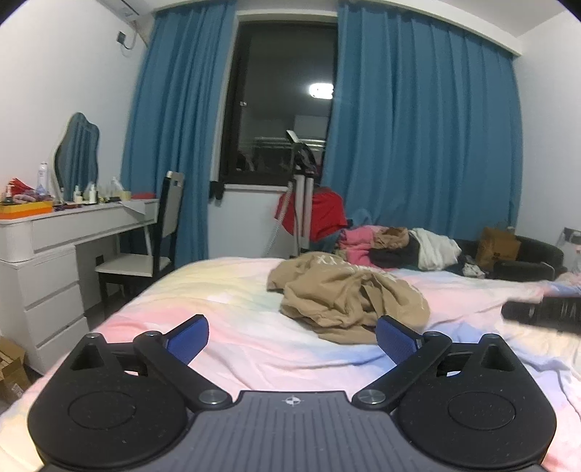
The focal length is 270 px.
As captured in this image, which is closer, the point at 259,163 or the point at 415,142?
the point at 415,142

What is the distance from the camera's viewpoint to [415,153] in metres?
1.655

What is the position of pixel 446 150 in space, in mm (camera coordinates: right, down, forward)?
(1117, -742, 1647)

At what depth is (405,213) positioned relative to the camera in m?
1.778

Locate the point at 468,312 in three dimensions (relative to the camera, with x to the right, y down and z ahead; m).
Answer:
(0.411, 0.140, 0.530)

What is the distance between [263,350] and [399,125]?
1.797m

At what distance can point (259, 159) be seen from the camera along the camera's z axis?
1958mm

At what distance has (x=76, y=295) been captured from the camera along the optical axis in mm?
962

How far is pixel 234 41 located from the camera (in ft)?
5.405

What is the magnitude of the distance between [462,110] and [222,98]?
1.796m

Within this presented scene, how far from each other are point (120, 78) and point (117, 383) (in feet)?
7.388

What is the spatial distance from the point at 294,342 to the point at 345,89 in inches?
68.87

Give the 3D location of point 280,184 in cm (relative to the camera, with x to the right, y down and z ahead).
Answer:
(-8.8, -48.4, 188.8)

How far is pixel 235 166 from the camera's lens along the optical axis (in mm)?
1972

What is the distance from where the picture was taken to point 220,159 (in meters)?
1.902

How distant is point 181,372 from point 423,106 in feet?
6.832

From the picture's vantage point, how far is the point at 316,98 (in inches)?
71.18

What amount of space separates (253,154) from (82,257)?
144.0cm

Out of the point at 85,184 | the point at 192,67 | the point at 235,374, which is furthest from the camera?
the point at 192,67

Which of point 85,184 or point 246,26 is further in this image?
point 246,26

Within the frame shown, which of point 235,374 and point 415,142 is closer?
point 235,374

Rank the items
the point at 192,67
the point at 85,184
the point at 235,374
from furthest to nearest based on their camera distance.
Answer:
the point at 192,67
the point at 85,184
the point at 235,374

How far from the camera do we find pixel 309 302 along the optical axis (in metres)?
0.471
